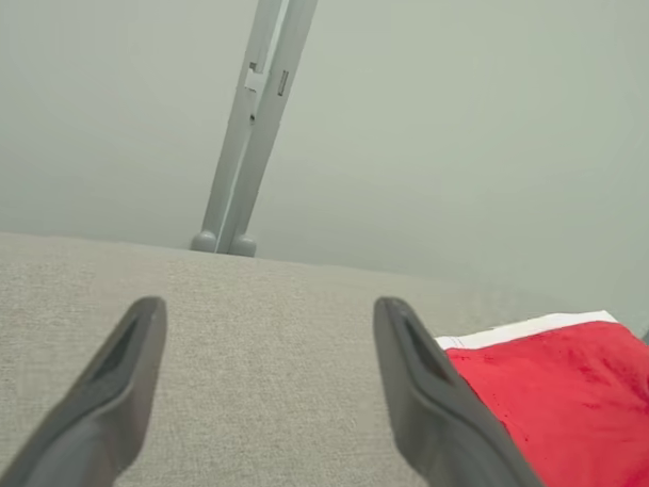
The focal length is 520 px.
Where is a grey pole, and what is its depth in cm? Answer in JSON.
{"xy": [264, 90], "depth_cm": 73.0}
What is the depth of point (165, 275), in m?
0.424
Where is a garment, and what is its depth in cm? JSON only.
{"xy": [622, 452], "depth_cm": 30.0}
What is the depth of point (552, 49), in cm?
77.8
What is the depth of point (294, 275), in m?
0.497
